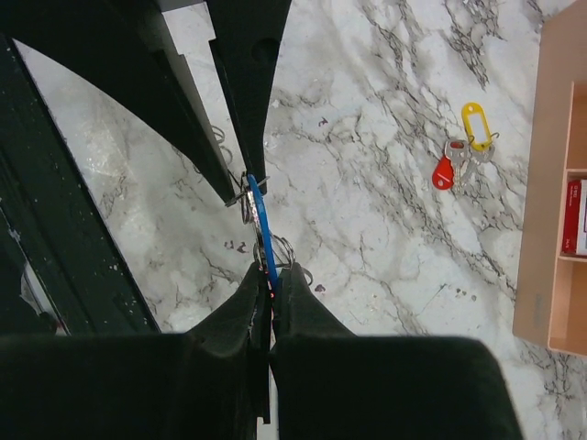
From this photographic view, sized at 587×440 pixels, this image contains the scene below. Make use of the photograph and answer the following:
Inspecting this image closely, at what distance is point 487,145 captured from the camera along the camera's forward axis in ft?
1.15

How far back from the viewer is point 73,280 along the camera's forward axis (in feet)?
0.97

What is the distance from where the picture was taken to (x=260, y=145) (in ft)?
0.43

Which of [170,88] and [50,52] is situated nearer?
[50,52]

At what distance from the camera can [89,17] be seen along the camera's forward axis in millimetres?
68

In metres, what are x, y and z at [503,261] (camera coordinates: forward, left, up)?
(0.355, -0.207, -0.039)

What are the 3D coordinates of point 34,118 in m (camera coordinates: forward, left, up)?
(0.293, 0.216, 0.086)

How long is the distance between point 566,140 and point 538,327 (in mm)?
172

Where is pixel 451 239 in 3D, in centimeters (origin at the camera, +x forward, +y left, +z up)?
(34.7, -15.0, -1.7)

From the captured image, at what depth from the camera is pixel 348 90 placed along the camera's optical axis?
0.33 meters

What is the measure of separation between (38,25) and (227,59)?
4.0 centimetres

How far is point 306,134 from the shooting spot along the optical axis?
327 mm

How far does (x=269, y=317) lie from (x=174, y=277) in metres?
0.24

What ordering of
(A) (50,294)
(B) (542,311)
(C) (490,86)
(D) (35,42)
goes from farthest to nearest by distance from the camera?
(C) (490,86) > (B) (542,311) > (A) (50,294) > (D) (35,42)

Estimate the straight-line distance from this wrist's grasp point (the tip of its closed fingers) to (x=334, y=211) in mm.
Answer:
188

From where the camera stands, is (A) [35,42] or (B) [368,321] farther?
(B) [368,321]

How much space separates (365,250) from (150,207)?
19.4 cm

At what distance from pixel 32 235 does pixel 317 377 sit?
13.32 inches

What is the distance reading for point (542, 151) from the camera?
13.63 inches

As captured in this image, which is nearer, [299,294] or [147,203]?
[299,294]

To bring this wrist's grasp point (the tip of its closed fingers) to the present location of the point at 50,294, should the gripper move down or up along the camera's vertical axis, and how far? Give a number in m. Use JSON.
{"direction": "down", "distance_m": 0.040}

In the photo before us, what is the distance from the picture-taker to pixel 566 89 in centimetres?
32.7

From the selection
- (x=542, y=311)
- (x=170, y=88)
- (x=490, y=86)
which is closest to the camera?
(x=170, y=88)

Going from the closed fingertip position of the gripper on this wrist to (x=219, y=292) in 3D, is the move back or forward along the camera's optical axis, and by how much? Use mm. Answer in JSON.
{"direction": "forward", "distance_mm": 164}

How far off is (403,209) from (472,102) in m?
0.13

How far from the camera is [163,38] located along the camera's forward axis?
0.10 metres

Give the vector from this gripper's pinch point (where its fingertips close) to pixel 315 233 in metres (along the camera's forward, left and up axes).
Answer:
(0.178, -0.023, 0.010)
